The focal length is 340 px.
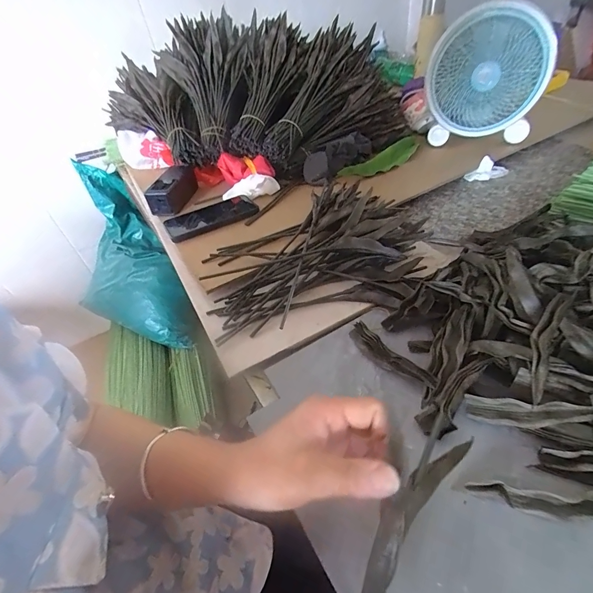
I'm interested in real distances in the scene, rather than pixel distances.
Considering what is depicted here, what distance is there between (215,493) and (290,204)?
1.911ft

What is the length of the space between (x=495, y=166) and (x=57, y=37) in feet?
4.30

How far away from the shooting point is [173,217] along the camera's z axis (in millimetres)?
651

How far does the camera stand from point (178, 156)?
0.70 m

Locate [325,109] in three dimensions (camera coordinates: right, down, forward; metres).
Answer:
(0.063, -0.407, 0.736)

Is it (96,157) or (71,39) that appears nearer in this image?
(96,157)

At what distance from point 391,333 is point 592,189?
40.8 centimetres

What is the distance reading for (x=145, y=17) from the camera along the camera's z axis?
38.57 inches

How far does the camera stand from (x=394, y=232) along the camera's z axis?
467 millimetres

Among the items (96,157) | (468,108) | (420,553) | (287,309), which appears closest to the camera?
(420,553)

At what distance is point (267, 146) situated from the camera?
0.68m

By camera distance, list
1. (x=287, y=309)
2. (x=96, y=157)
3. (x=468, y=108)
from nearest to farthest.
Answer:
1. (x=287, y=309)
2. (x=468, y=108)
3. (x=96, y=157)

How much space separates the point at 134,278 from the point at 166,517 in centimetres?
88.4

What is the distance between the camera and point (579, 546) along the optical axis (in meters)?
0.25

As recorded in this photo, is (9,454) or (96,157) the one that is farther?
(96,157)

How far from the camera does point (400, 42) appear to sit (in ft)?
4.09

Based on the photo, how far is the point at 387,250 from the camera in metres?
0.45

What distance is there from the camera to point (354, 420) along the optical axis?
0.790 feet

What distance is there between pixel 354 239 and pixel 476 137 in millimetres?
480

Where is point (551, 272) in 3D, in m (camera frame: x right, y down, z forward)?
(0.267, -0.025, 0.353)

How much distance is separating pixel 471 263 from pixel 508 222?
17.2cm

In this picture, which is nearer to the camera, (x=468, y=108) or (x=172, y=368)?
(x=468, y=108)

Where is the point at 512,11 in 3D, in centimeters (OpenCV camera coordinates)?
(41.3, -54.5, 64.5)
